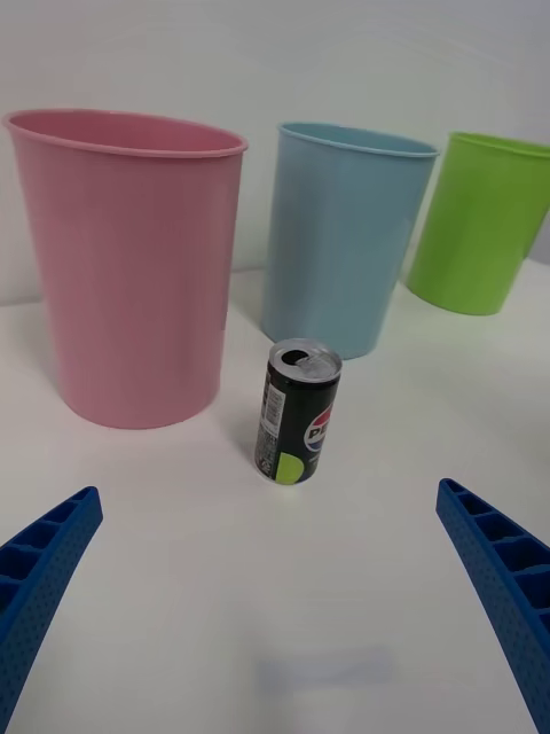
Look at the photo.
The camera is separated from the point at x=378, y=342 by 22 in.
In terms of distance to the camera, between the point at x=73, y=481 and the point at x=372, y=459 the larger belongs to the point at x=372, y=459.
The point at x=330, y=445 is more remote from the camera than the point at x=258, y=496 by 2 in.
From the look of it, the point at x=237, y=445 is 15 in from the camera.
